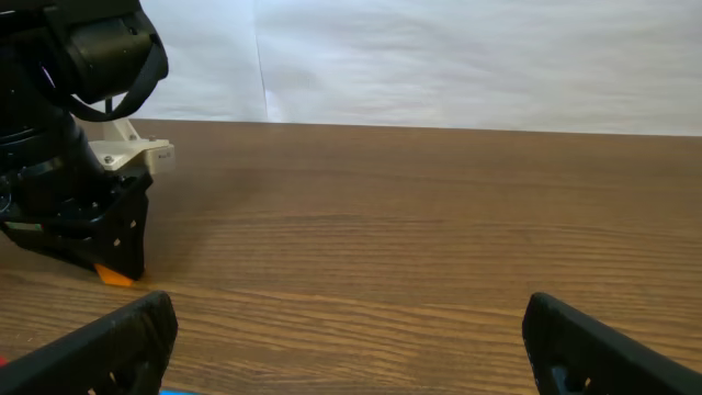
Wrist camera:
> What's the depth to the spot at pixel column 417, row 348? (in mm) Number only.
278
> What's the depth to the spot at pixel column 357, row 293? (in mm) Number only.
325
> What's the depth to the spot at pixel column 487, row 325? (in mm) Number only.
294
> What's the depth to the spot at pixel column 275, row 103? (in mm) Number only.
628
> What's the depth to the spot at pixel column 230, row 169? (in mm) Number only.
514
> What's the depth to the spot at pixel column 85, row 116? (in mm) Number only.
252
